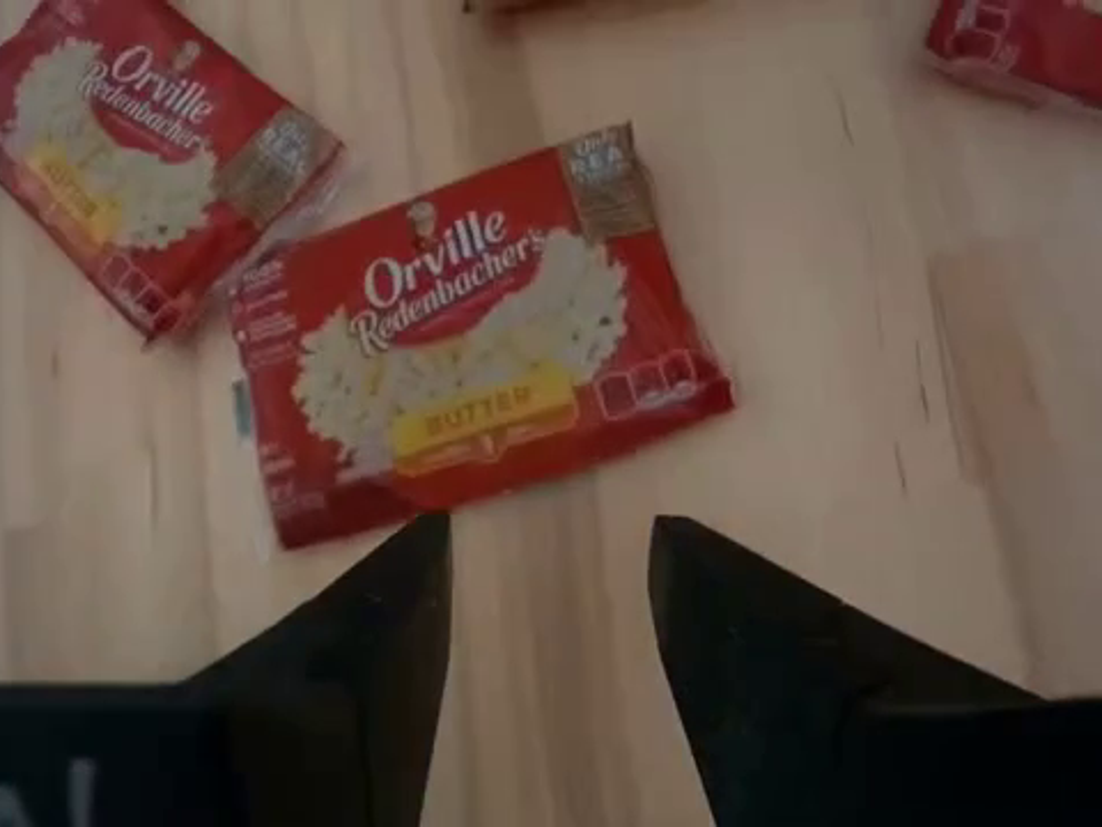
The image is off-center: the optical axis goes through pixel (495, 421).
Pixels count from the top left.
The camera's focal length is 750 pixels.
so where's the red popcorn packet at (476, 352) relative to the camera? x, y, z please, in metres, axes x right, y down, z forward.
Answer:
(-0.006, -0.023, 0.246)
